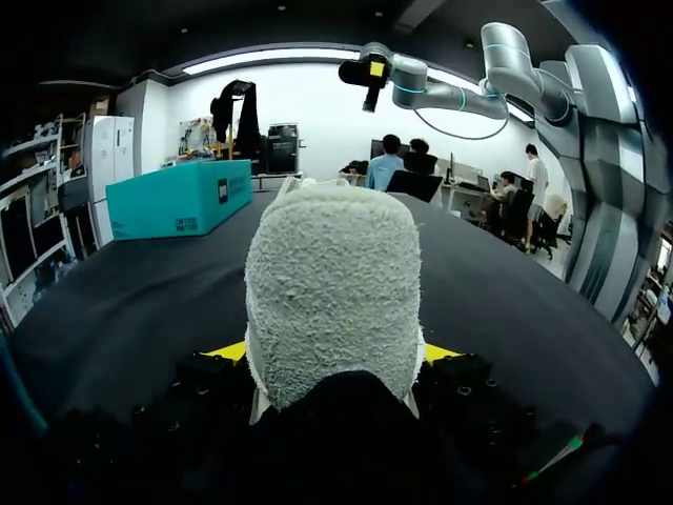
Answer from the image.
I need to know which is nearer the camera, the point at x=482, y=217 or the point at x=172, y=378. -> the point at x=172, y=378
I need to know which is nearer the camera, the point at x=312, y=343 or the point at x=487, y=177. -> the point at x=312, y=343
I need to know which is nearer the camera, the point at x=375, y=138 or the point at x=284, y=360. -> the point at x=284, y=360
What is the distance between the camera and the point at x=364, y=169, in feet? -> 8.5 ft
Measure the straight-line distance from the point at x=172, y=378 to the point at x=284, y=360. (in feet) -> 0.4 ft
